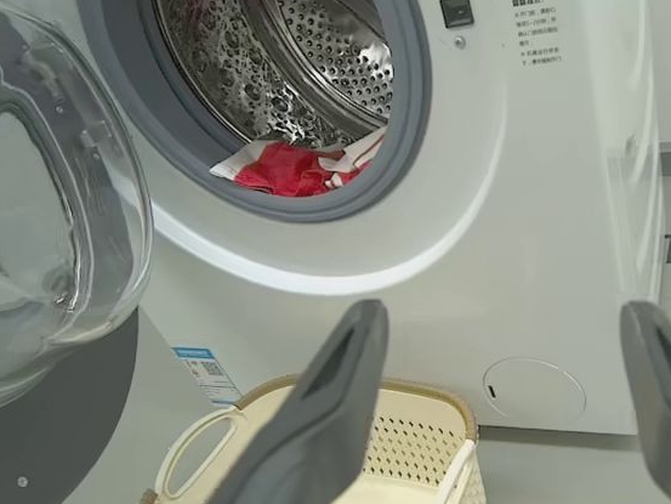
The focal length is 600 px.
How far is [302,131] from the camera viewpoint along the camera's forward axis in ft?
2.42

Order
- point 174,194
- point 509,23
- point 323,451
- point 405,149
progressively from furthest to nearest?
point 174,194 → point 405,149 → point 509,23 → point 323,451

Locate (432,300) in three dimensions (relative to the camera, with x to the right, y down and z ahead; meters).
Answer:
(0.091, 0.045, 0.574)

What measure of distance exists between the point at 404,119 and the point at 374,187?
77 millimetres

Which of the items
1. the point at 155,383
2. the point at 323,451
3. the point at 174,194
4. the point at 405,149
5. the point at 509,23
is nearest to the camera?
the point at 323,451

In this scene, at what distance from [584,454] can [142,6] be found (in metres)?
0.62

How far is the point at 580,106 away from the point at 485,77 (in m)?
0.07

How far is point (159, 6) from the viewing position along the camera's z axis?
651mm

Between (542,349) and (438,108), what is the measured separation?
24.5 centimetres

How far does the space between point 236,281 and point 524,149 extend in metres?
0.35

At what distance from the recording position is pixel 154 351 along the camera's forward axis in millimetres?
1112

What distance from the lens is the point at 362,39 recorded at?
81.0 centimetres

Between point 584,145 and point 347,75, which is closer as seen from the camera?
point 584,145

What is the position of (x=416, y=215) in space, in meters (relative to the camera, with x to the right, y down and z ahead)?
(0.072, -0.034, 0.546)

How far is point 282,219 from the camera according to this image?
622 mm

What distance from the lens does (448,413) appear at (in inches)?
22.00

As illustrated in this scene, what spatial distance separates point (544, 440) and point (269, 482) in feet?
2.09

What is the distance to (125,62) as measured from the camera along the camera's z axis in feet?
2.02

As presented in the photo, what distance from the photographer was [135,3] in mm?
618

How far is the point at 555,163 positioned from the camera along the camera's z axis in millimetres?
442

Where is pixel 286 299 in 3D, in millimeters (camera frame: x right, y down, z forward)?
(-49, 50, 660)

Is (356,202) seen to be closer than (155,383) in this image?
Yes

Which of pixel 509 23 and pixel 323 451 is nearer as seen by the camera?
pixel 323 451
